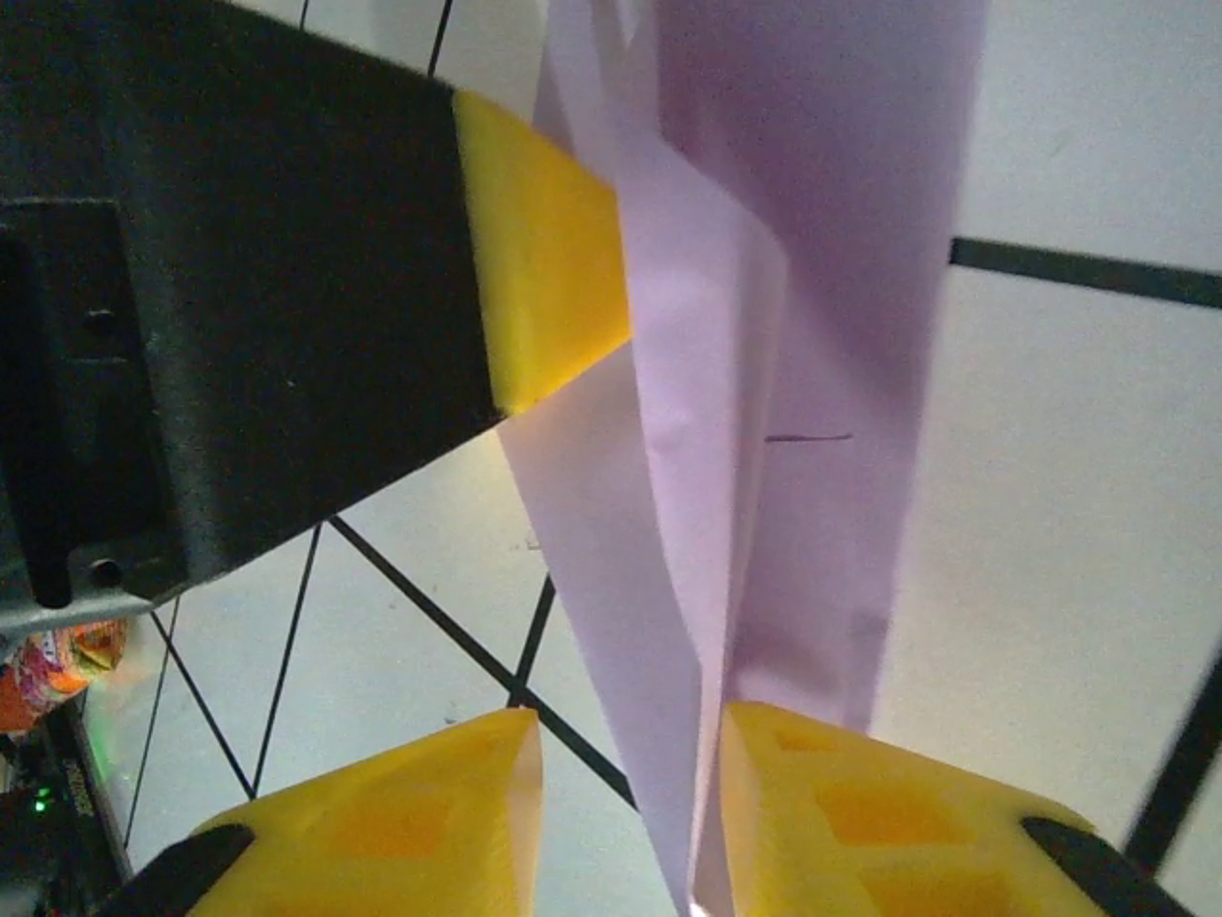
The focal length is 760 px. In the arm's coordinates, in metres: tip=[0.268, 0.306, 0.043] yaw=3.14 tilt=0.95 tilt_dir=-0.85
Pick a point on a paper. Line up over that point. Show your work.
Paper: pixel (715, 482)
Going straight down, the gripper lands at: (768, 717)
Error right in the image: about -0.004 m
Error up in the image: about 0.037 m
Image right, in the arm's axes = (cos(yaw), sin(yaw)) = (cos(3.14), sin(3.14)) = (-1.000, 0.002)
Image up, in the arm's axes = (-sin(yaw), cos(yaw)) = (-0.002, -1.000)
Move = error right * image right + error up * image up = -0.004 * (-1.000, 0.002) + 0.037 * (-0.002, -1.000) = (0.004, -0.037) m
New position = tip + move = (0.268, 0.306) + (0.004, -0.037) = (0.272, 0.269) m
Distance to move = sqrt(0.004^2 + (-0.037)^2) = 0.037 m
Lined up before the move (within 0.02 m)? 0.037 >= 0.02, so no
